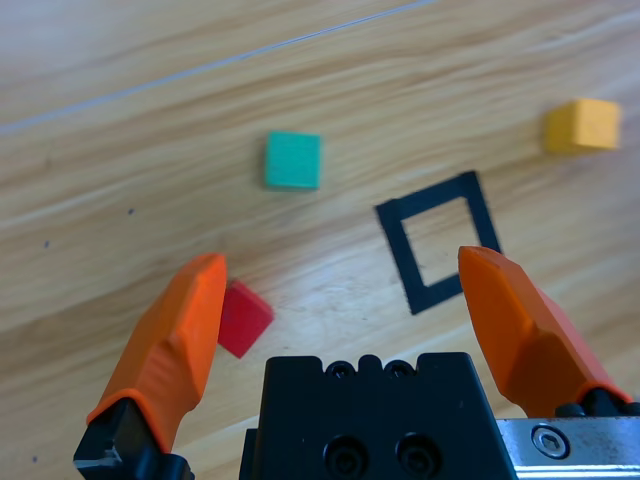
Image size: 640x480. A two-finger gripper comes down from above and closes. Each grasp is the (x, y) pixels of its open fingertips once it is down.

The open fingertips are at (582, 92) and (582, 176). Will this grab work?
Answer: Yes

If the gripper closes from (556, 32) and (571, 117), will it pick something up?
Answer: No

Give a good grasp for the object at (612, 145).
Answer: [[556, 89], [565, 174]]

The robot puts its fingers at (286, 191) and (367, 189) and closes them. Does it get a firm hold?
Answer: No

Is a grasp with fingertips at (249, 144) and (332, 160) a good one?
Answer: Yes

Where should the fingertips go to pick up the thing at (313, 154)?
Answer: [[251, 165], [327, 169]]

